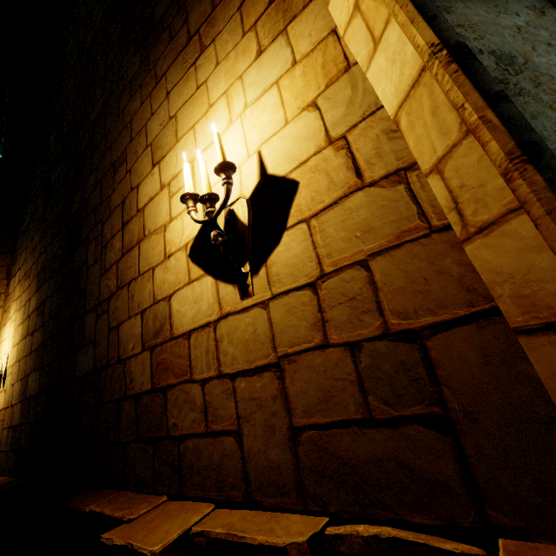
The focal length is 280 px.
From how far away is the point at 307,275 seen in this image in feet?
4.63

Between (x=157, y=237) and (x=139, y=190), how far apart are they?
737 millimetres

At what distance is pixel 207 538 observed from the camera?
1.30 metres

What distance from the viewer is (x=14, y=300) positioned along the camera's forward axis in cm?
556

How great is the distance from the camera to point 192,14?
269 cm

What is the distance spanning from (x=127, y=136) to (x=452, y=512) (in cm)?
406

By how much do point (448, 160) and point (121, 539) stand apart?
2.30 m

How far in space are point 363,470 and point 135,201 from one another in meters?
2.89

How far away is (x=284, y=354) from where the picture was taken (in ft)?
4.65

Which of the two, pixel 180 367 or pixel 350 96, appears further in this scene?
pixel 180 367

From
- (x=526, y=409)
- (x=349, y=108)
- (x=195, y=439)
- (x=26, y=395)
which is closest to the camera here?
(x=526, y=409)

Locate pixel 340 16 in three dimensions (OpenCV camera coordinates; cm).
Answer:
(34, -142, 150)

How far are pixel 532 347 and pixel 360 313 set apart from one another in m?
0.55

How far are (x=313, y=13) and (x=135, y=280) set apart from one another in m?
2.36

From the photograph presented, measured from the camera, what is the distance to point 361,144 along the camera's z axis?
1335 millimetres

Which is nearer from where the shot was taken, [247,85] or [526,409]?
[526,409]

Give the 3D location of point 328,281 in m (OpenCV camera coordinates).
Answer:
(0.24, 0.02, 1.33)

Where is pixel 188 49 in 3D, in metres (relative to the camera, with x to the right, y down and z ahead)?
(-0.84, -2.15, 2.61)

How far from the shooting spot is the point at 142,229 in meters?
2.59

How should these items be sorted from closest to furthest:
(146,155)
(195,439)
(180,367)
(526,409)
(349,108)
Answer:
(526,409) < (349,108) < (195,439) < (180,367) < (146,155)

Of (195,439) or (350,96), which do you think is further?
(195,439)

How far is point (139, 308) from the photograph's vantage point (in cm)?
240

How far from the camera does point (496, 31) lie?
103 centimetres
